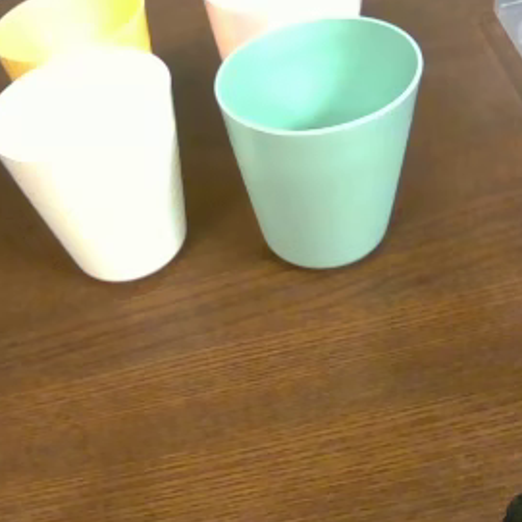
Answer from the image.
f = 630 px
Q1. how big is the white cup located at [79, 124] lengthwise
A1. Looks like 9.8 centimeters.

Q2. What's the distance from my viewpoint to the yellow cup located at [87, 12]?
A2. Roughly 32.7 centimeters from the viewpoint.

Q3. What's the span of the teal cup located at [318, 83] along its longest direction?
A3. I make the teal cup located at [318, 83] about 9.7 centimeters.

